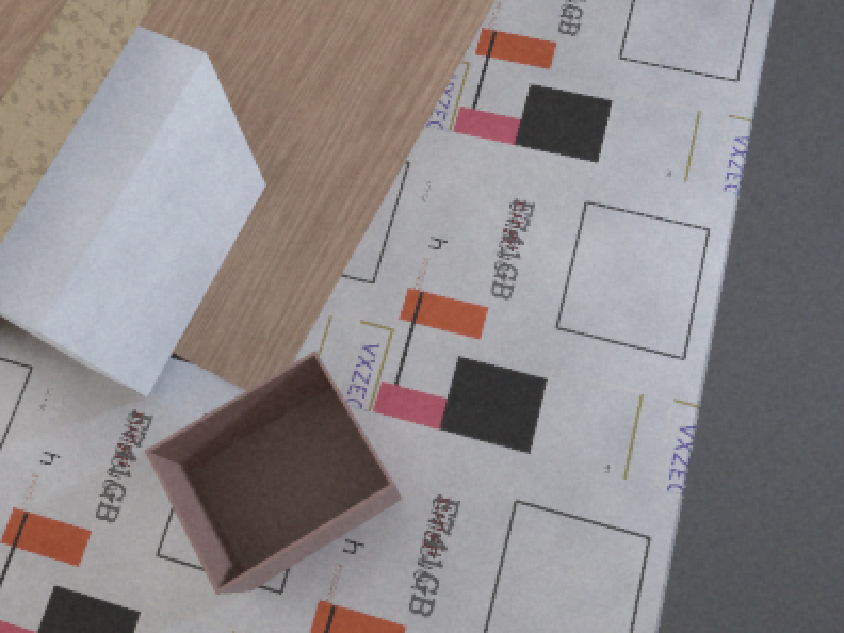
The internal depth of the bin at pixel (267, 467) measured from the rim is 63 mm.
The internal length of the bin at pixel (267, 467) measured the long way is 79 mm.
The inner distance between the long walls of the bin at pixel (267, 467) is 63 mm.
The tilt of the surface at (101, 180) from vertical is 90 degrees.
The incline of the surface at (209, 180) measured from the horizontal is 90 degrees.
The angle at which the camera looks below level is 73 degrees.
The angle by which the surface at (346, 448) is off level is 0 degrees.
